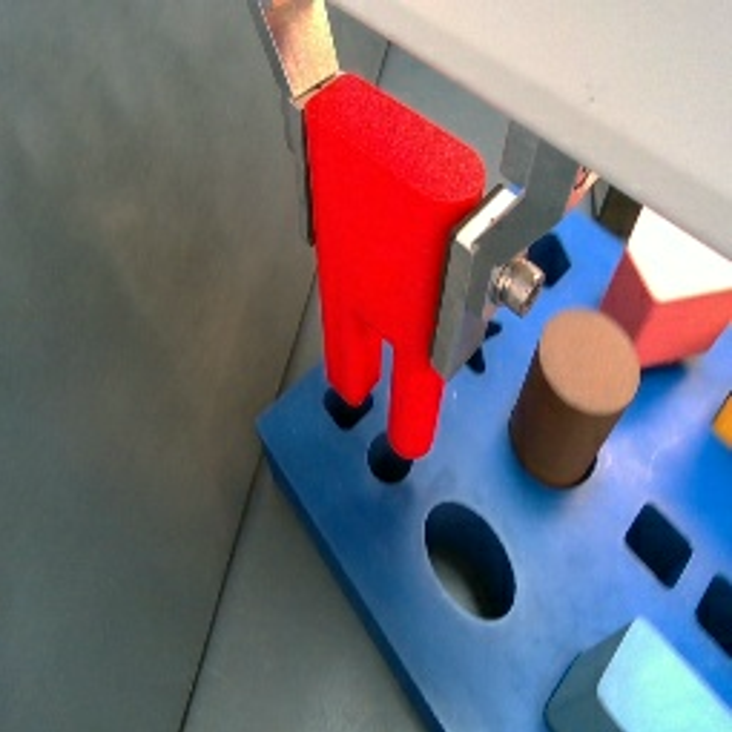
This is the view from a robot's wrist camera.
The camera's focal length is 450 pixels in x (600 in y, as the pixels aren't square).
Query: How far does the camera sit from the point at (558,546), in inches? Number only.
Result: 8.0
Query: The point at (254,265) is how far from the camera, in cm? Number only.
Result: 29.6
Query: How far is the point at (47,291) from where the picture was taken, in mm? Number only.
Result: 205
